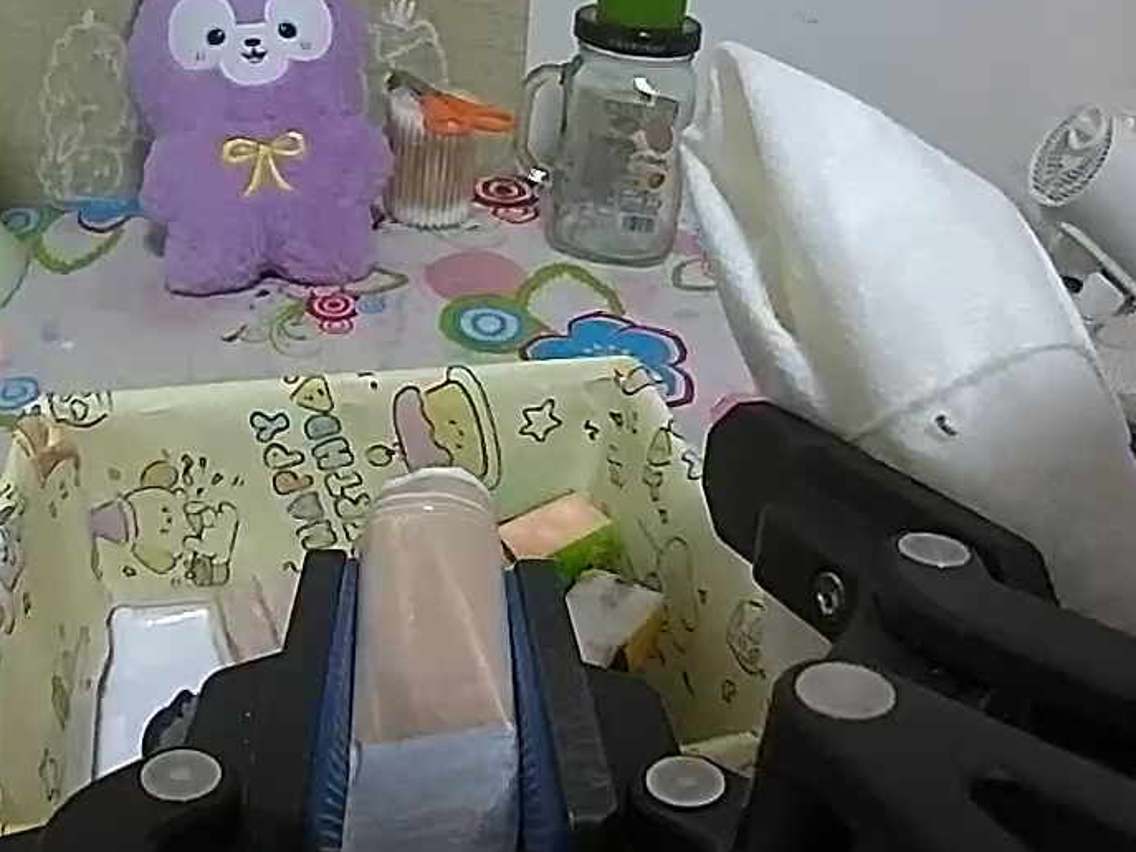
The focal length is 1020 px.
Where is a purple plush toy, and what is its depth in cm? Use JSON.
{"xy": [265, 167], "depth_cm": 52.7}
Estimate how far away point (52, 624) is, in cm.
26.2
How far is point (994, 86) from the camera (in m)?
0.751
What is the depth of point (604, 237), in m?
0.583
